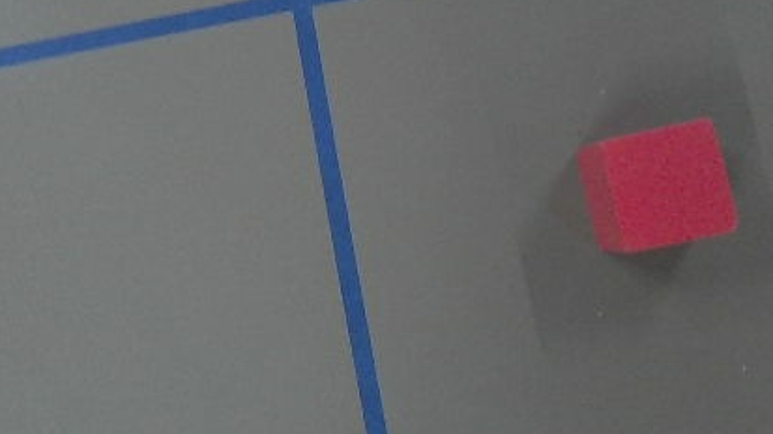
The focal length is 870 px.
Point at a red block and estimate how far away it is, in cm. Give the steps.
Position in the image: (657, 188)
Opposite edges: (589, 203), (727, 173)
Span in the image = √((727 - 589)² + (203 - 173)²) = 141 px
Real span ≈ 6.5 cm
Distance = focal length × real span / span in the image = 870 × 6.5 / 141 = 40.1 cm
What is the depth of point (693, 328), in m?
0.416
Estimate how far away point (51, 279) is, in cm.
44.0
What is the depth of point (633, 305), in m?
0.419
